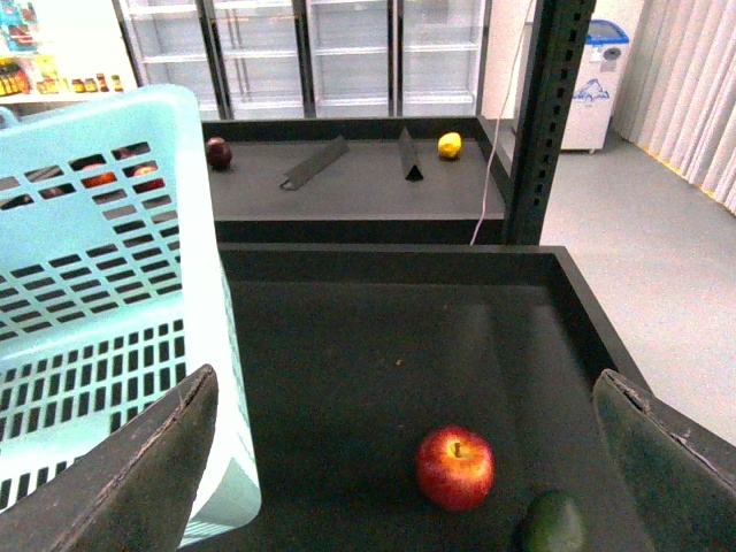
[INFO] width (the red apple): 8.1 centimetres.
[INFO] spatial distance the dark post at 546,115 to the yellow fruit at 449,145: 67.8 centimetres.
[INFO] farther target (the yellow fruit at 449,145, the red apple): The yellow fruit.
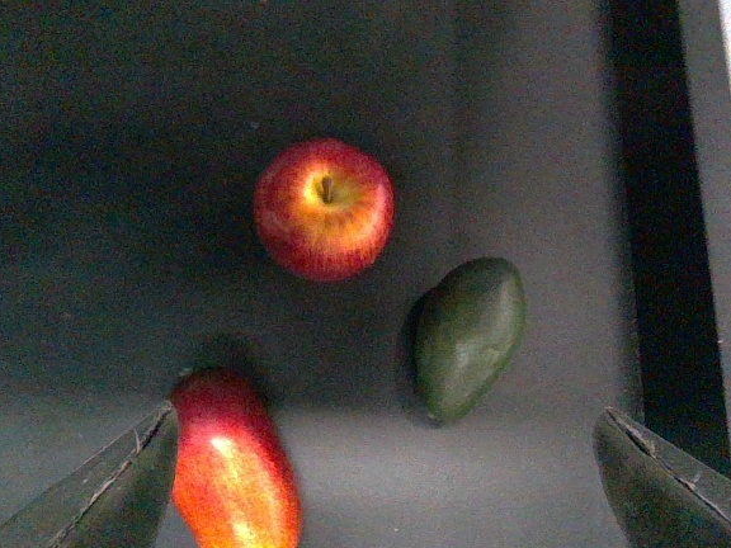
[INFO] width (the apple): 8.2 centimetres.
